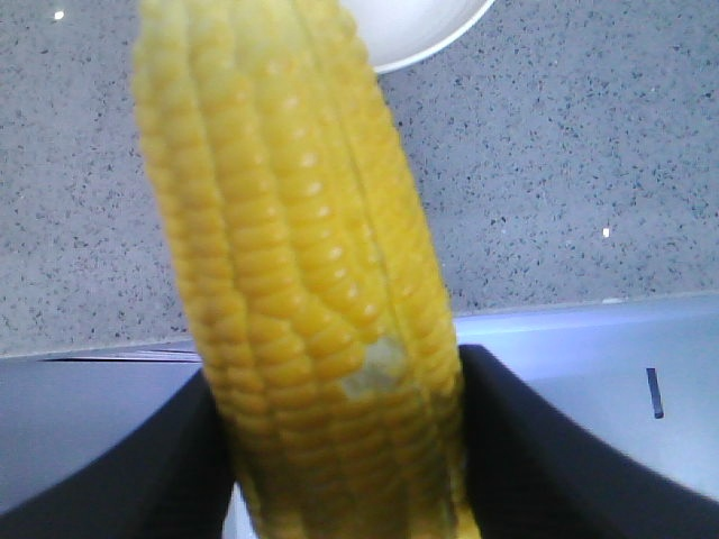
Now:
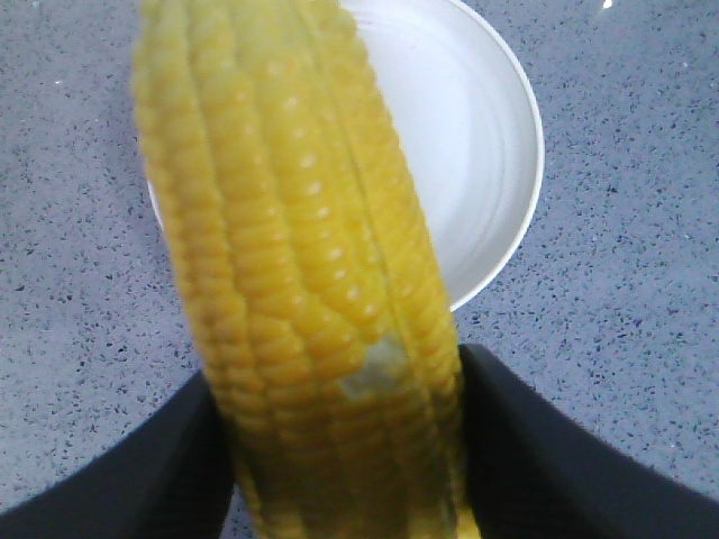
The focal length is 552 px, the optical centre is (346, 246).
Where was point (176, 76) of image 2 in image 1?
moved
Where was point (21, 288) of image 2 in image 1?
[45, 50]
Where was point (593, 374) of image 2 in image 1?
[563, 124]
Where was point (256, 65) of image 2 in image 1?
moved
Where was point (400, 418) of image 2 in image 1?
moved
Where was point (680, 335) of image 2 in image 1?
[643, 92]
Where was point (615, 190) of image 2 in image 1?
out of view
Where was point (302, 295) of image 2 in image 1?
moved
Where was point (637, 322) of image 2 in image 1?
[604, 82]
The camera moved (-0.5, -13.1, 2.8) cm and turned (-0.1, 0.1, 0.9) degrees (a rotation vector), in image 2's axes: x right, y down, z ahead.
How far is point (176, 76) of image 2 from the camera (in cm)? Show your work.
Match in image 1: it moved, so can't triangulate
Depth ≈ 8.1 cm
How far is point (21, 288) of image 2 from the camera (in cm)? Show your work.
Match in image 1: (45, 50)
Lens distortion: small
Without the rotation = (45, 50) rotated by (0.1, -0.1, -0.9) degrees = (41, 53)
Parallax in y = 53 - 288 = -235 px
Pixels from centre = 53 - 246 = -193 px
Depth = (focal length × move down - pixels from centre × move ahead) / parallax = (552 × (-13.1) - (-193) × 2.8) / (-235) = (-7231.2 - (-540.4)) / (-235) = -6690.8 / (-235) = 28.5 cm
